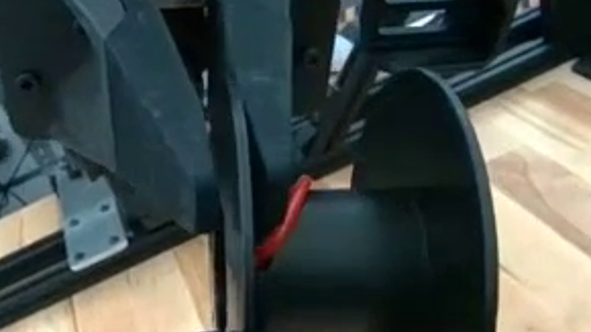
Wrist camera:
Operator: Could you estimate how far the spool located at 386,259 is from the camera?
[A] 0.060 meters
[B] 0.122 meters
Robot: B
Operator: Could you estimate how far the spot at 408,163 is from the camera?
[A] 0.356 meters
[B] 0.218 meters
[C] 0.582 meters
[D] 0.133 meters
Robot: D
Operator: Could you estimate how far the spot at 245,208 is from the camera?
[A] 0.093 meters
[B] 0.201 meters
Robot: A
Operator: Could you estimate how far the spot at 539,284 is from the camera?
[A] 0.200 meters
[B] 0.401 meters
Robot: B
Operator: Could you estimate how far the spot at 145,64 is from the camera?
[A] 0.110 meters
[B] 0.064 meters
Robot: A
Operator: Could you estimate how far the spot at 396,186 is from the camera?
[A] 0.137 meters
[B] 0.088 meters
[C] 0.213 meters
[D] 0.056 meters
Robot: A
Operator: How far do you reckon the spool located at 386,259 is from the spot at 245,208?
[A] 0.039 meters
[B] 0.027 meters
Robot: A
